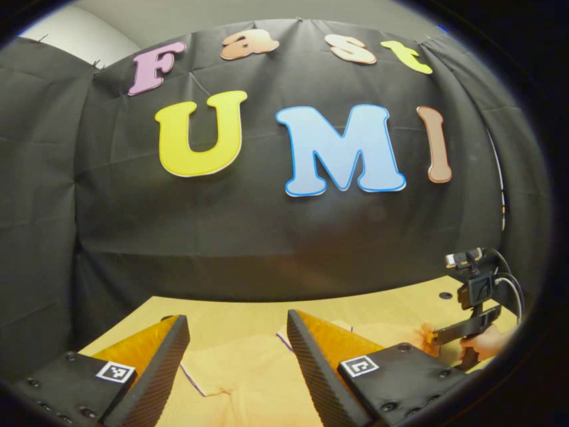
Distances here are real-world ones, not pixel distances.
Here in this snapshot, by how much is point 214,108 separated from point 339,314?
2.873 ft

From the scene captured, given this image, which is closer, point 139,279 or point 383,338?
point 383,338

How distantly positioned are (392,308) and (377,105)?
76.0cm

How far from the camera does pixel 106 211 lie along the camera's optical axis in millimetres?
633

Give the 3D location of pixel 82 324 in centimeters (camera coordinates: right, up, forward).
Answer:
(-89.7, -60.5, 51.6)

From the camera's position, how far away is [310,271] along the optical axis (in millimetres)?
650

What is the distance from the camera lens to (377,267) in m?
0.657

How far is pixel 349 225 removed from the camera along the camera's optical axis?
64.3 centimetres

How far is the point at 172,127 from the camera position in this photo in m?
0.648

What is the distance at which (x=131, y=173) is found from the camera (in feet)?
2.099

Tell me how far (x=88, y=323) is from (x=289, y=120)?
4.383 feet

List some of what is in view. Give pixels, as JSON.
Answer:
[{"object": "shirt", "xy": [247, 389]}]

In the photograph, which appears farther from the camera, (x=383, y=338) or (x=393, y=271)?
(x=393, y=271)

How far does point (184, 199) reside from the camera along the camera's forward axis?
0.636 metres

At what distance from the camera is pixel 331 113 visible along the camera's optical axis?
0.649 metres

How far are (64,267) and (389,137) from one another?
1.426 meters

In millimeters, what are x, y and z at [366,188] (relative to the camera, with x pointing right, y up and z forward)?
(261, 88, 635)
